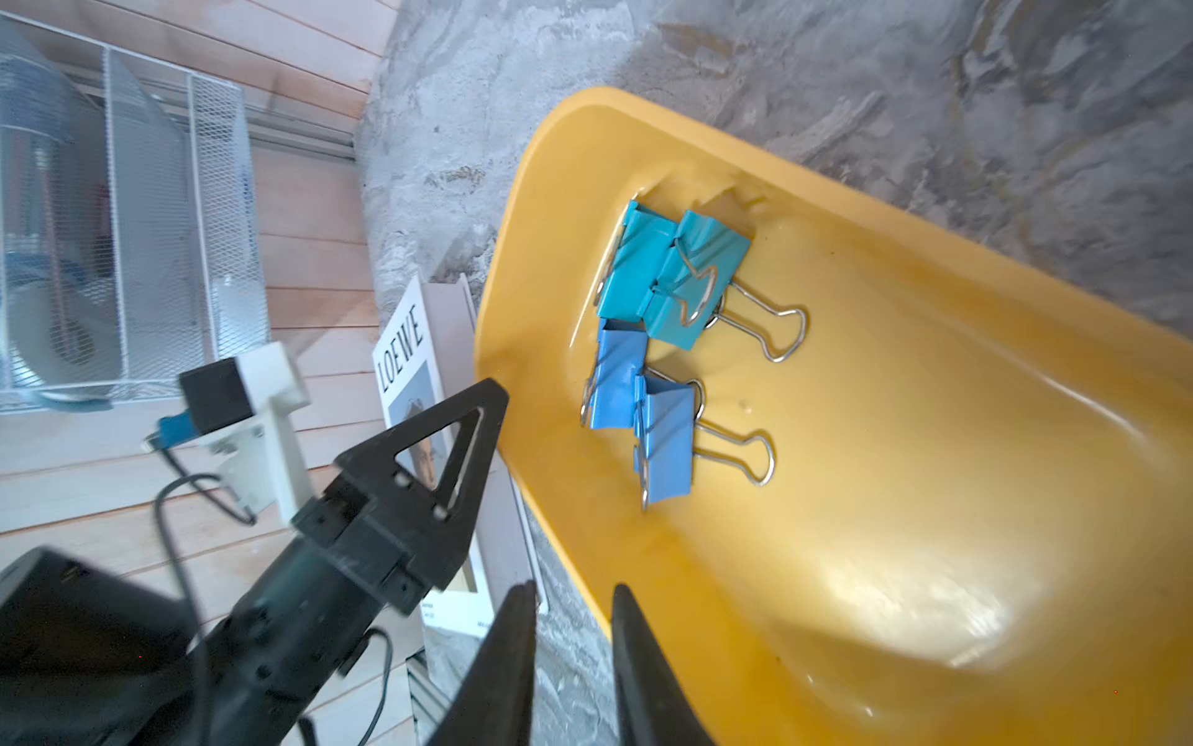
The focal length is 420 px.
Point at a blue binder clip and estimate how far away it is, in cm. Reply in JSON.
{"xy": [606, 405], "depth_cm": 22.0}
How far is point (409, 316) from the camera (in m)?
0.371
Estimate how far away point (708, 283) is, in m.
0.179
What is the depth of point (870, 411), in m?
0.149
